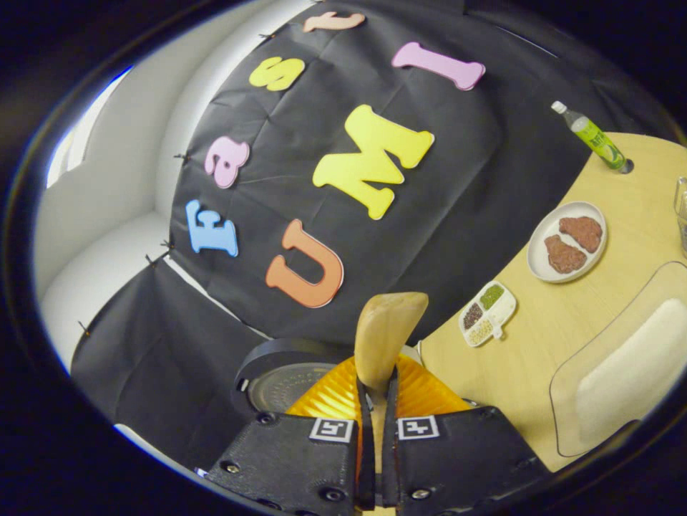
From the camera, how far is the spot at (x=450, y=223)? Its depth is about 0.625 meters.
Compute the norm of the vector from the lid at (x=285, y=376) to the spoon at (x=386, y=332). Roughly 0.178 meters in a straight line.
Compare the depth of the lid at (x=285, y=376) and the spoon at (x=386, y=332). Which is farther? Looks like the lid.
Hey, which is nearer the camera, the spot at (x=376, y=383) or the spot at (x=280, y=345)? The spot at (x=376, y=383) is the nearer one.
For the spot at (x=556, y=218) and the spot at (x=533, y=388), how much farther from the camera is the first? Around 0.129 meters deeper.
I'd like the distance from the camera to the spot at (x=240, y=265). Maybe 0.898 meters.
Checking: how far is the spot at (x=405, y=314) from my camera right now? About 0.094 meters.
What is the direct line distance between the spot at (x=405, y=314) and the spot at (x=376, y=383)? Close to 0.045 meters.
